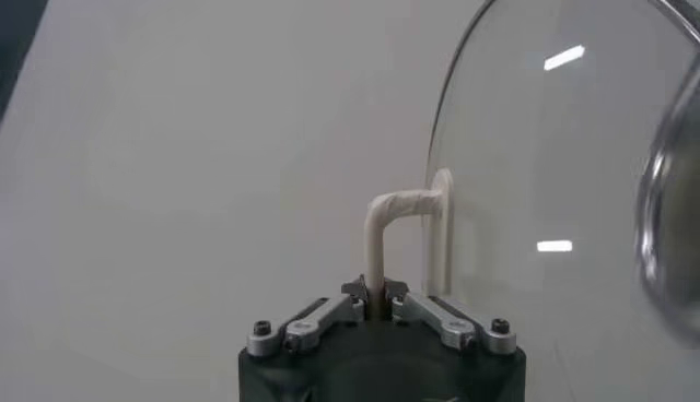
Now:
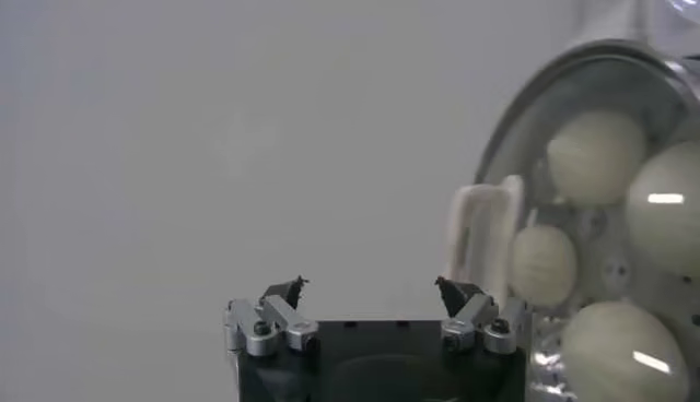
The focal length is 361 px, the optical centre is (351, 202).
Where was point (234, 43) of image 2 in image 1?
out of view
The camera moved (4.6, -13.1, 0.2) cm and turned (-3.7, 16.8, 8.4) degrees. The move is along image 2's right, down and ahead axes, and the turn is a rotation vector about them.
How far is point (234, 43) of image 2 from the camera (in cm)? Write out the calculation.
Match in image 1: out of view, so can't triangulate
Depth ≈ 60.3 cm
